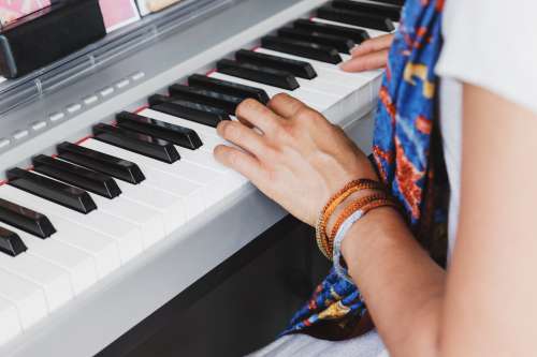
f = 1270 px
(1) What distance is the orange beaded bracelet at (336, 203) from the camera at (millimetres)? Leave out the unit.
Solution: 1062
(2) distance from camera to the beaded bracelet at (348, 226) (millimetres)? Leave out the unit.
Solution: 1043
(3) Which is more close to camera, the spot at (198, 44) or the black piano key at (52, 190)?
Solution: black piano key at (52, 190)
(4) What's the depth to the piano key at (177, 172) (millimetres)? Leave out the unit.
Solution: 1110
(5) Guess how far the spot at (158, 298) is from the lens. Measure in millimetres. Leave out the unit.
Solution: 1057
(6) What distance is the spot at (426, 202) from the camera at (millimetres)? Leave out the unit.
Solution: 1050
(7) What's the z-distance of the spot at (336, 117) from the camera (millimetres)? Leave out the unit.
Solution: 1212
(8) distance from the black piano key at (52, 190) to the orange beaded bracelet at (336, 203) (millimetres)? Leave out the unit.
Solution: 245
